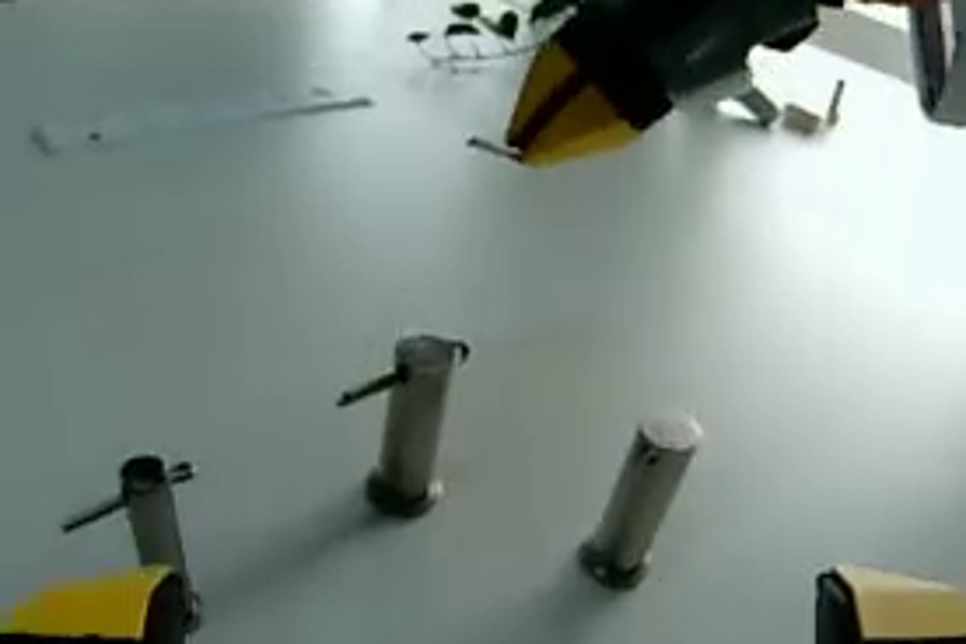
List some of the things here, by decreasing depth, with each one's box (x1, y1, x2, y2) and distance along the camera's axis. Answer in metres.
metal cylinder: [368, 336, 469, 518]; 0.246 m
metal cylinder: [578, 413, 704, 588]; 0.210 m
metal cylinder: [119, 455, 200, 630]; 0.162 m

